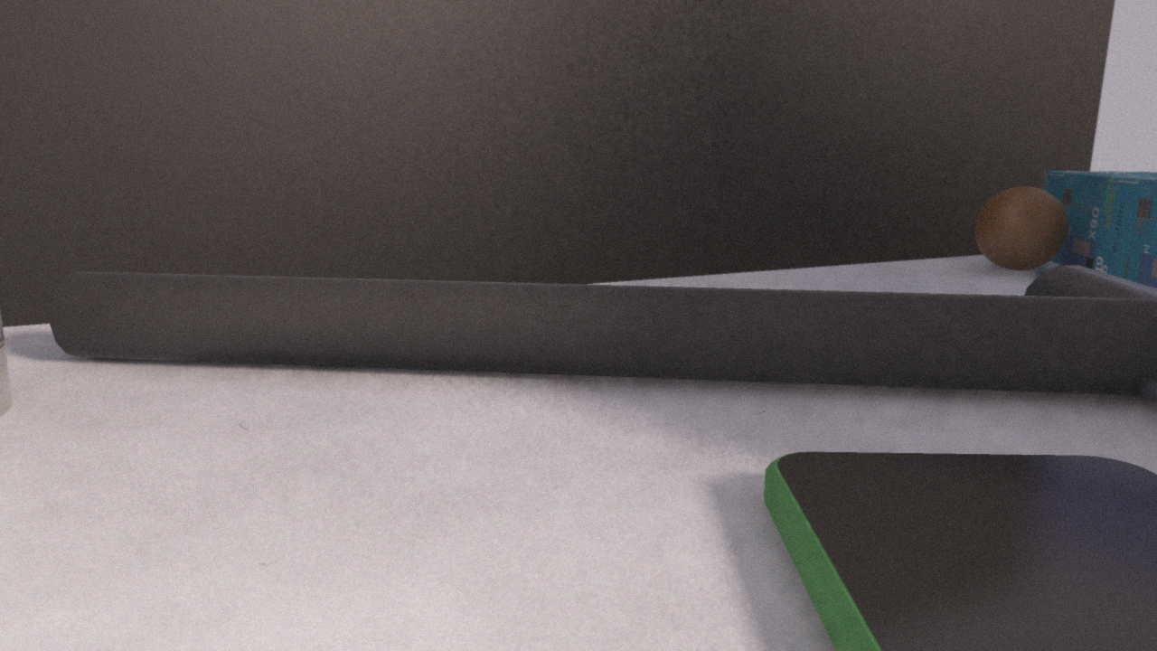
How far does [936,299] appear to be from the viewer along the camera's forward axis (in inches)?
8.26

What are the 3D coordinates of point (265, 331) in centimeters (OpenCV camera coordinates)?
(-8.4, 0.2, 22.0)

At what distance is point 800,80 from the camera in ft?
1.713

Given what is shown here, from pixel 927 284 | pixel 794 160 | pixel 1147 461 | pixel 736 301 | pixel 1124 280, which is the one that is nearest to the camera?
pixel 1147 461

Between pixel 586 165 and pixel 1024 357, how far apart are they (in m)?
0.304

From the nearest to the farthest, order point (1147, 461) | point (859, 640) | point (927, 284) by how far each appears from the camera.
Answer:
point (859, 640) → point (1147, 461) → point (927, 284)

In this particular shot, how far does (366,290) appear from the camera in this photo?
22.1 centimetres

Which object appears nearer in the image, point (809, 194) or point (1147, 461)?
point (1147, 461)

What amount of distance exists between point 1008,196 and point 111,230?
17.03 inches

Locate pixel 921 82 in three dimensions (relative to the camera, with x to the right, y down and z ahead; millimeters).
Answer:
(238, -168, 566)

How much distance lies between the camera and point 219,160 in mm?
387

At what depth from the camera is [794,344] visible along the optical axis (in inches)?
8.16

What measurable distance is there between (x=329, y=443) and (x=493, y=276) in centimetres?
28.8

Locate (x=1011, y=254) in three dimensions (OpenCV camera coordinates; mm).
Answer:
(217, -36, 410)

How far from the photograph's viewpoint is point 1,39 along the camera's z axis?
0.342m

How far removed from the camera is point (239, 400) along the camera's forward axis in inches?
8.01

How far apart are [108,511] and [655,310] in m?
0.129

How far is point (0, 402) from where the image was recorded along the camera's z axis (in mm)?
190

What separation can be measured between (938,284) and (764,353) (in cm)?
21.2

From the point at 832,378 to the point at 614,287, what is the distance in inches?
2.43

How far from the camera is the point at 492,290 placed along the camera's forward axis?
219 mm

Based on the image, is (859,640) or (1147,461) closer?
(859,640)
